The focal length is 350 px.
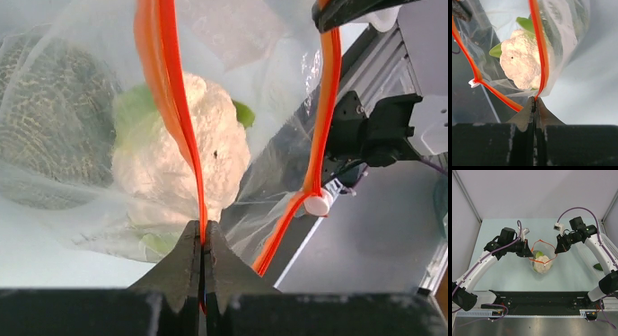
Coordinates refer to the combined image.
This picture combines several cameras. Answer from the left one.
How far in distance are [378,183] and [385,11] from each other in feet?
0.986

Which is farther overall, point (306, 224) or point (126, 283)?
point (306, 224)

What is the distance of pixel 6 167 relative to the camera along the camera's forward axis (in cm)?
29.0

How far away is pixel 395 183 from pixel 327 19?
600 mm

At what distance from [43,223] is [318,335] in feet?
1.114

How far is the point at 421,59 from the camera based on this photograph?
0.740 metres

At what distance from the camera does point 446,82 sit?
29.32 inches

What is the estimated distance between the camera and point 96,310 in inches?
1.27

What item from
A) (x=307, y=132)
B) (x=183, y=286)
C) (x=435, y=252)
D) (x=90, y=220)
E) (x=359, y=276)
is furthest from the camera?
(x=435, y=252)

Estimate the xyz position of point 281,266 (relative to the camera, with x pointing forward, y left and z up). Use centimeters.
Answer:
(51.6, -8.4, -14.5)

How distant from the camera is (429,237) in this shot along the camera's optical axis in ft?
2.628

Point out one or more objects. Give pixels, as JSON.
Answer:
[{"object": "white slider", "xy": [318, 204]}]

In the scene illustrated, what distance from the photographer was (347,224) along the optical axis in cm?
61.6

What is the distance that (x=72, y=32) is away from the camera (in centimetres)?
33.0

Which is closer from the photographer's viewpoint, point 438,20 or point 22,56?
point 22,56

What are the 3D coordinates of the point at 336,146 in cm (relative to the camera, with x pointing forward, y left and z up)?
(54.4, -17.0, 3.3)

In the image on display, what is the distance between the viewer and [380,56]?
0.692 m

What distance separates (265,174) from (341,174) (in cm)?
16.0
